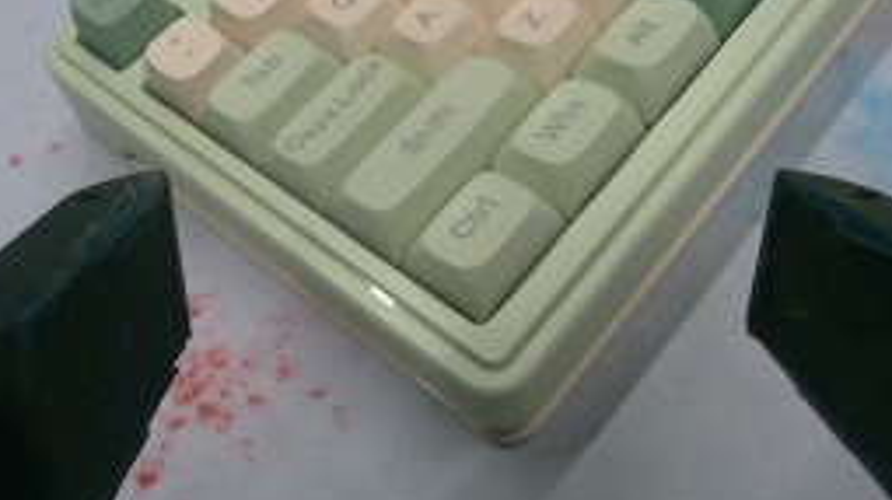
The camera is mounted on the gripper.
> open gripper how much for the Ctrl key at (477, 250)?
roughly 2.2 centimeters
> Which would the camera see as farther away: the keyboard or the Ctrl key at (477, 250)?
the keyboard
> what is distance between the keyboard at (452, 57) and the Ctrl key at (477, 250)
roughly 4.5 centimeters
